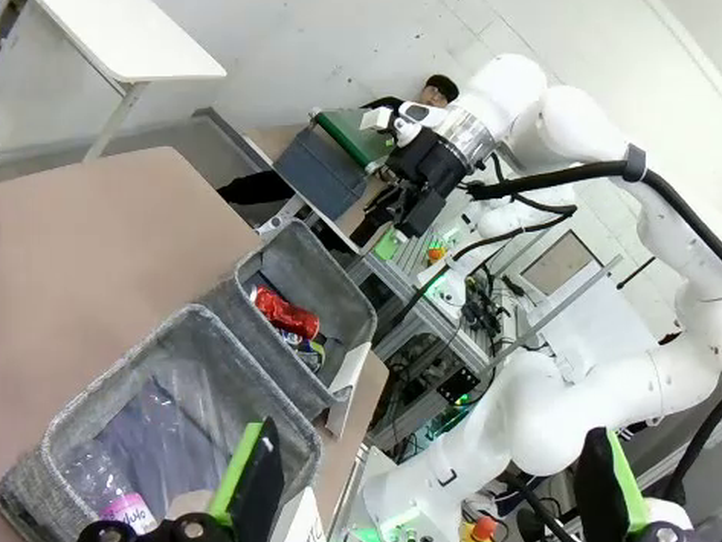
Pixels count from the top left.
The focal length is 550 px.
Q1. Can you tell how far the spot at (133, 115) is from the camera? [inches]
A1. 106.4 in

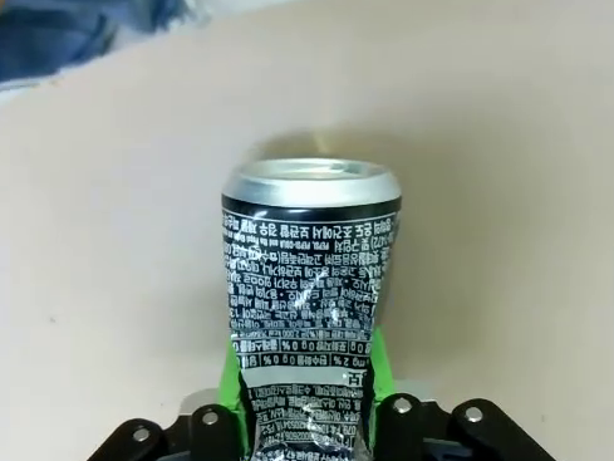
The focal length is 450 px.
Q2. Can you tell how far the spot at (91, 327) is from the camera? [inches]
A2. 7.0 in

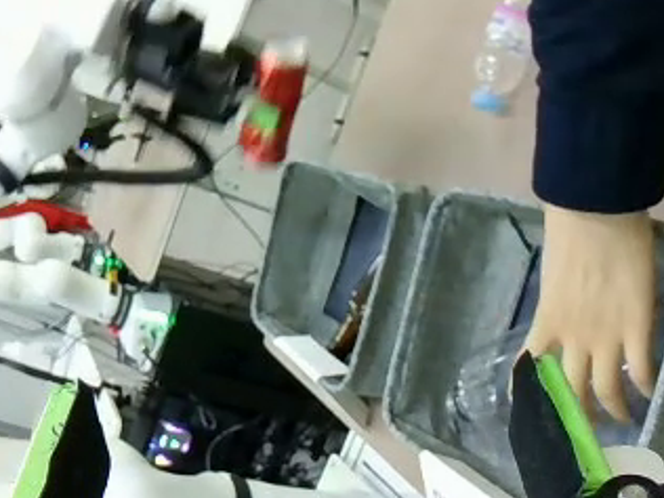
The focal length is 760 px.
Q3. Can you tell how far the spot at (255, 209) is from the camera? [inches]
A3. 87.9 in

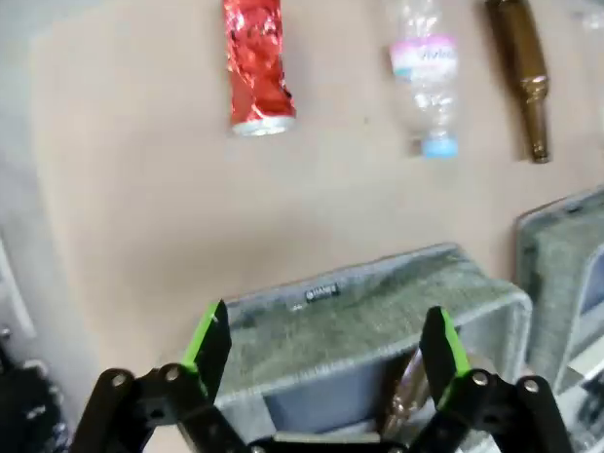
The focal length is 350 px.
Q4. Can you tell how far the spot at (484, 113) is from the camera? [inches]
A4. 13.3 in

